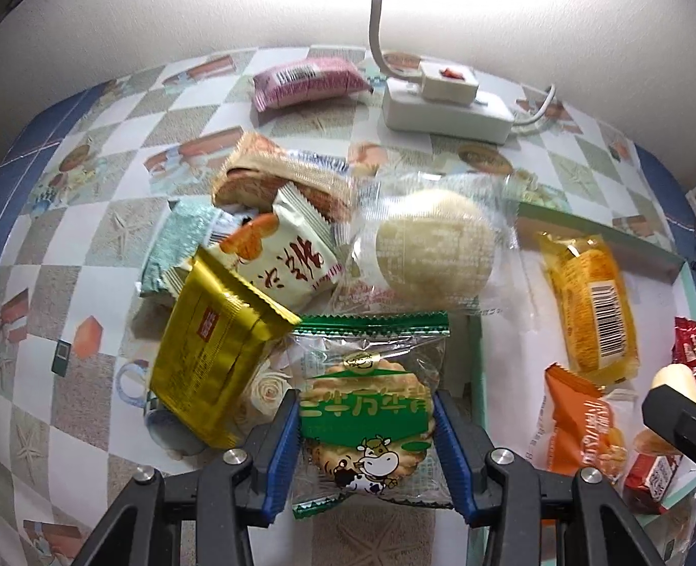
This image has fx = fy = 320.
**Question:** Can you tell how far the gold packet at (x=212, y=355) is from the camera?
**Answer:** around 123mm

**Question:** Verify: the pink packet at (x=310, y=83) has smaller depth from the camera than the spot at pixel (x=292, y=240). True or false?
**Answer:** false

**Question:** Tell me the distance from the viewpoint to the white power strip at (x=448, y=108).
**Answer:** around 225mm

